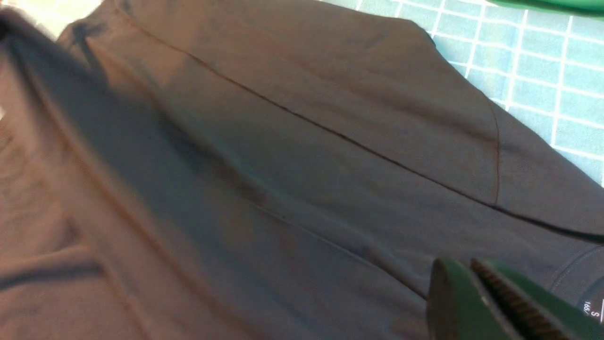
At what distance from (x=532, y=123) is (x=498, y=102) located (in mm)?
41

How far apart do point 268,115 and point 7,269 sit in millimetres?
289

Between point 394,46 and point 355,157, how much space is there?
161 millimetres

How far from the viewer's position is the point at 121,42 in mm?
532

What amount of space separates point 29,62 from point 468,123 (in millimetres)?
519

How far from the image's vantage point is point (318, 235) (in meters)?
0.394

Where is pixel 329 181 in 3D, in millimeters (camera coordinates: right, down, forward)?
(18, 4, 422)

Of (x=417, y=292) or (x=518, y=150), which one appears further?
(x=518, y=150)

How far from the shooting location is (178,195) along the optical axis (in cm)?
42.4

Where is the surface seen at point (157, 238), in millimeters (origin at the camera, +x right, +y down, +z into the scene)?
(-143, 56, 402)

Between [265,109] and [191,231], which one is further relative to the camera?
[265,109]

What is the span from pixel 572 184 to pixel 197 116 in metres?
0.385

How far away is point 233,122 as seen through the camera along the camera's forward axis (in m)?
0.465

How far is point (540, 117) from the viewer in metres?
0.459

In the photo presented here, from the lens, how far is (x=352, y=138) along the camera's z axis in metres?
0.446

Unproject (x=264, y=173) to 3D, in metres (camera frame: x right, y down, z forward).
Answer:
(-0.047, -0.005, 0.432)

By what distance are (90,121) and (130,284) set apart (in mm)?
198

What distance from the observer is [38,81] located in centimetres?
50.8

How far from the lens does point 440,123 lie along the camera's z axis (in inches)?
17.70

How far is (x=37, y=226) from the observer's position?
0.416 m

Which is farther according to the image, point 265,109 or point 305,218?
point 265,109
